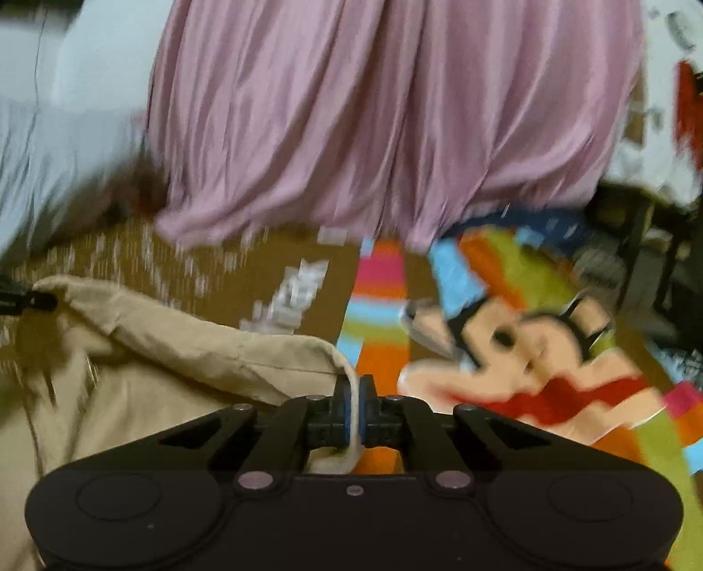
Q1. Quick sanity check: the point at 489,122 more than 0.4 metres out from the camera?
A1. Yes.

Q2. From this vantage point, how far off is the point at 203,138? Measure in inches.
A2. 34.4 inches.

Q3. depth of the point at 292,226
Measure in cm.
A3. 82.6 centimetres.

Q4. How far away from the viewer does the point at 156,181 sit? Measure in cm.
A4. 103.7 centimetres.

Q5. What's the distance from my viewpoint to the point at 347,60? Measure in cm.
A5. 76.4 centimetres.

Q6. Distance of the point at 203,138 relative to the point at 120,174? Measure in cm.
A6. 28.2 centimetres.

